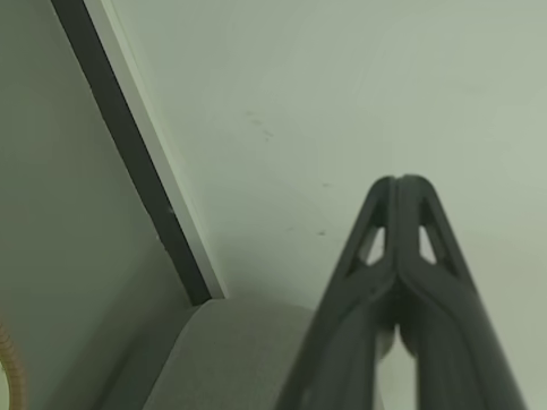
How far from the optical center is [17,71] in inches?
26.08

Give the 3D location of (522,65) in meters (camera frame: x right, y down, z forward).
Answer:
(0.279, -0.158, 0.567)

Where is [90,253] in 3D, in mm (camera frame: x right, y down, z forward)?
(-231, 61, 782)

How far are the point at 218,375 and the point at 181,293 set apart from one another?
9.73 inches

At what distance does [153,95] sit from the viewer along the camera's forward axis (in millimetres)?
705

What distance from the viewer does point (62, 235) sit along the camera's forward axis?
2.419ft

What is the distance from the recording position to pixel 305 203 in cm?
75.7

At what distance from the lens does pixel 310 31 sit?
60.5 cm

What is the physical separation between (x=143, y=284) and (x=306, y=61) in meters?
0.441

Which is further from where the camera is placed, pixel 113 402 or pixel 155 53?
pixel 113 402

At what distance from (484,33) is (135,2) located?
0.387 meters

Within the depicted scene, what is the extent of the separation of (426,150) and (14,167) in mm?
471

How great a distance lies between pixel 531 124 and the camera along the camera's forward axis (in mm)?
604

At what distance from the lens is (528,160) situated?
2.068 ft

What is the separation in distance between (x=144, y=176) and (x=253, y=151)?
16.2 centimetres

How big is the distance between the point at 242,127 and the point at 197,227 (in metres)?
0.191

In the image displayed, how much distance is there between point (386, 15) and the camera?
573 millimetres

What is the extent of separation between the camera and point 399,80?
61.7 cm

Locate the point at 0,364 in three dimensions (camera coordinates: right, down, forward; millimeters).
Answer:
(-196, 116, 453)
